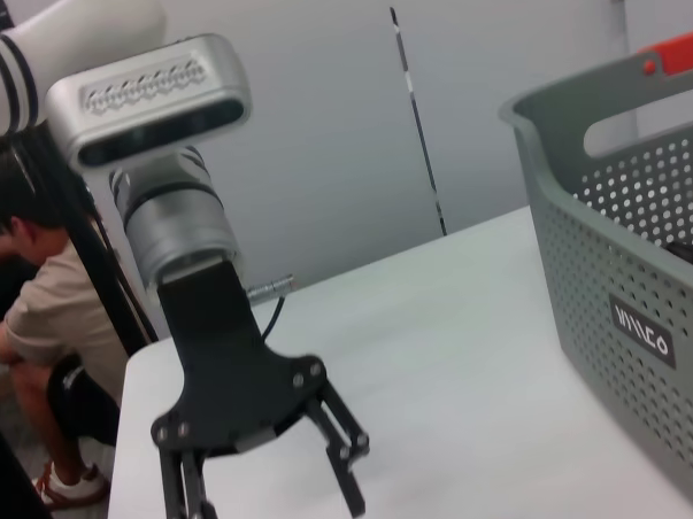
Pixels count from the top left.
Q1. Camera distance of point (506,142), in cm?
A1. 84.7 centimeters.

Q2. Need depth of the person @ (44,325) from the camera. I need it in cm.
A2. 140.8 centimeters.

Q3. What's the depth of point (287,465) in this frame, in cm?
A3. 50.8 centimeters.

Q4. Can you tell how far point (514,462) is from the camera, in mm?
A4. 446 millimeters.

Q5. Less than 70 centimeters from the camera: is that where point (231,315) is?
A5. Yes.

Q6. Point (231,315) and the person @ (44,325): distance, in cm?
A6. 116.7 centimeters.

